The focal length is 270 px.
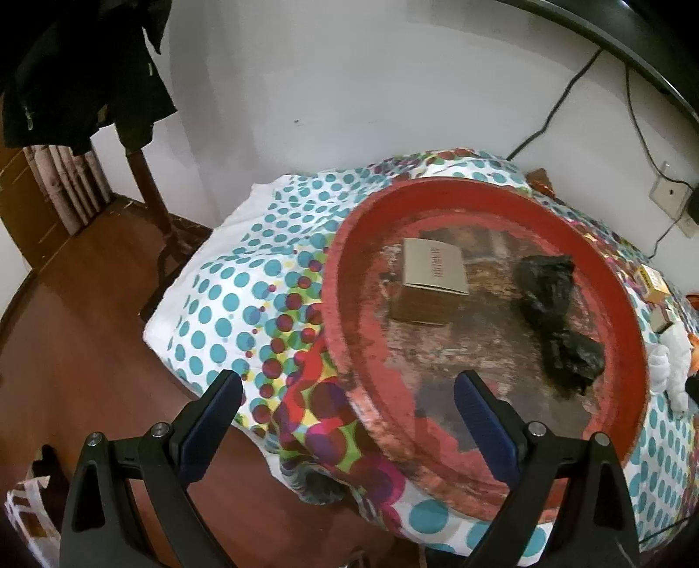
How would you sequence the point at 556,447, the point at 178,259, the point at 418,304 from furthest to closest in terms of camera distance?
the point at 178,259 → the point at 418,304 → the point at 556,447

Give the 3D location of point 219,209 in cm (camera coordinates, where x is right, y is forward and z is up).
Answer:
(-49.5, 91.2, 33.1)

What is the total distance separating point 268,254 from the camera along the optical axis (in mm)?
375

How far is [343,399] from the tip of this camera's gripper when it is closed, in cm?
4.3

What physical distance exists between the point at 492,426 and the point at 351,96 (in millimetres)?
553

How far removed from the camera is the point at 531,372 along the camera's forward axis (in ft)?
0.557

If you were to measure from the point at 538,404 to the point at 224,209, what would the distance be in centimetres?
103.9

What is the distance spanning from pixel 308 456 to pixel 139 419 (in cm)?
89.5

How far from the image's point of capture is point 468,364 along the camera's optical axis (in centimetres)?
17.6

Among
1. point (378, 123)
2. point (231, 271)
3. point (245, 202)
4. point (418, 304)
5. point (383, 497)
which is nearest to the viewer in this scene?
point (383, 497)

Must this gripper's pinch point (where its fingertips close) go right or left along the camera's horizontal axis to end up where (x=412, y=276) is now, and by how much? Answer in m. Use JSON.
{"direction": "right", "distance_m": 0.041}

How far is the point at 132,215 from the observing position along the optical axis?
4.418 ft

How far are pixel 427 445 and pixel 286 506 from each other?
0.679 m

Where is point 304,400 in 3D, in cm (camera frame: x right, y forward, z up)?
(-2.8, 16.1, -6.6)

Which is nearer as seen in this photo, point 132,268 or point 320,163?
point 320,163

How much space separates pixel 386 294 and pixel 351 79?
0.446 meters

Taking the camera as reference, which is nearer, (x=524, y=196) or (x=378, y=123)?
(x=524, y=196)

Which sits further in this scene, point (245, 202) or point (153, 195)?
point (153, 195)

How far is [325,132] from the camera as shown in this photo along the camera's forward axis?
1.655ft

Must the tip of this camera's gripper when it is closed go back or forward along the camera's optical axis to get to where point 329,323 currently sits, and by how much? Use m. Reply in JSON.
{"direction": "forward", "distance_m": 0.019}

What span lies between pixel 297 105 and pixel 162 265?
764mm

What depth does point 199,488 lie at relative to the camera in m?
0.563

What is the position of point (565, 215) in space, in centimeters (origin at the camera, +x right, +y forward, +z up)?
(35.3, 31.9, 13.2)

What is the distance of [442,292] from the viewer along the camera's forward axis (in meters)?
0.163

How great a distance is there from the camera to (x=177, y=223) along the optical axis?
1.108m

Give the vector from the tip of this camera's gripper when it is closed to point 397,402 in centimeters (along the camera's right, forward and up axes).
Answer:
(3.1, 2.8, -3.2)

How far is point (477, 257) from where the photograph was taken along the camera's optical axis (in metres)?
0.243
